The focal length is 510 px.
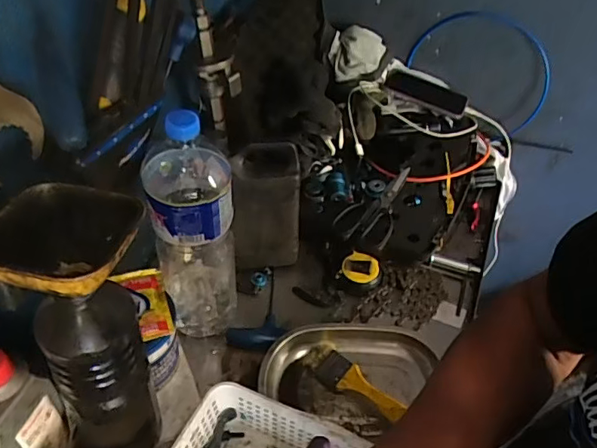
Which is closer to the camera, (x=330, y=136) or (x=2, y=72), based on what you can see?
(x=2, y=72)

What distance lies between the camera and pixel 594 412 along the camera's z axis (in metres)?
0.25

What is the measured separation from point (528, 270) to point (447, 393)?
79.0cm

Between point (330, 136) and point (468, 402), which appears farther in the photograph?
point (330, 136)

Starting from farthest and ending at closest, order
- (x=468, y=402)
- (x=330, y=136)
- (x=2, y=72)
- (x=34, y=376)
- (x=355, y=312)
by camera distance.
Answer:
1. (x=330, y=136)
2. (x=355, y=312)
3. (x=34, y=376)
4. (x=2, y=72)
5. (x=468, y=402)

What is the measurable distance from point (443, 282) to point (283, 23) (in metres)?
0.46

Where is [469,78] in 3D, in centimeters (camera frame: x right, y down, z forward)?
(29.8, -25.3, 86.9)

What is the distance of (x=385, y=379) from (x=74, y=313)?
1.255 feet

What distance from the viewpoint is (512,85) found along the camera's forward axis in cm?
85.4

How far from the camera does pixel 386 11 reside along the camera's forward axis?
0.89 m

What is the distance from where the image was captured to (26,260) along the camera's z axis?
0.39 metres

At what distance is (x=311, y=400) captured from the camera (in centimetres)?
59.9

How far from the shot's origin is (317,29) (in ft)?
2.94

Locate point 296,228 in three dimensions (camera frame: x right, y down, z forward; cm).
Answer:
(-0.2, 0.6, 69.8)

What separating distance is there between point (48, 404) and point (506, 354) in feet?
1.32

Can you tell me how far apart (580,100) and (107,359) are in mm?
827

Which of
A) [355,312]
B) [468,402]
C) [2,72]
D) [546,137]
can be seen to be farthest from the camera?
[546,137]

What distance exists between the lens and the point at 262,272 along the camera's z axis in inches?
28.75

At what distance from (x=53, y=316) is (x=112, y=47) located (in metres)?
0.23

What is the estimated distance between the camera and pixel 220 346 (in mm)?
653

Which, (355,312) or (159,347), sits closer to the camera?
(159,347)

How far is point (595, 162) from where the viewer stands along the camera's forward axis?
911mm

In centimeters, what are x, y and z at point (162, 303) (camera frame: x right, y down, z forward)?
(-15.2, 8.9, 57.7)
